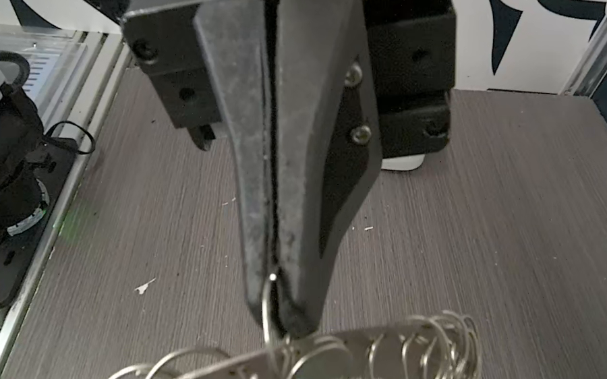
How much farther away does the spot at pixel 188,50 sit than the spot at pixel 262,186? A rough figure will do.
Around 3 centimeters
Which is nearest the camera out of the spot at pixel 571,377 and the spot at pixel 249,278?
The spot at pixel 249,278
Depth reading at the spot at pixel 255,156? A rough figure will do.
Around 10 centimeters
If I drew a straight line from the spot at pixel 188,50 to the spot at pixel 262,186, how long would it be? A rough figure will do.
Around 6 centimeters
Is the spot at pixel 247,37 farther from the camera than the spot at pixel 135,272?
Nope
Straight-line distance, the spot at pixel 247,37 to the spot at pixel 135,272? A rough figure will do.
Around 40 centimeters
